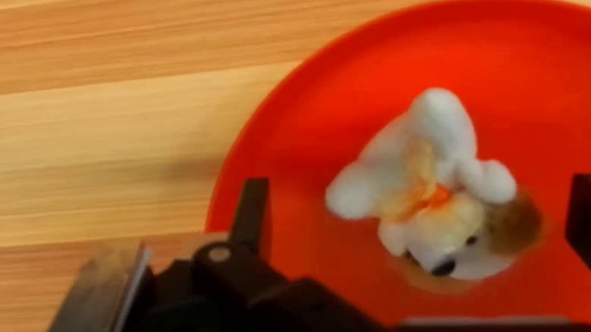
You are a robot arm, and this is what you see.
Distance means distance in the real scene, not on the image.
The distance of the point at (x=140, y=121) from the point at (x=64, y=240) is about 61 mm.
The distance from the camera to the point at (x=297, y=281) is 103 mm.
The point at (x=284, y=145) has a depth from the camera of 197 mm.
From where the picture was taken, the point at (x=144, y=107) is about 209 mm away.
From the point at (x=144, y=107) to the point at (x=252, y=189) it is 78 mm.
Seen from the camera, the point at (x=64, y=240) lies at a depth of 231 mm.
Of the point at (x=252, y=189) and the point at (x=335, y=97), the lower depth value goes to the point at (x=252, y=189).
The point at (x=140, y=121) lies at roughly 211 mm from the camera.
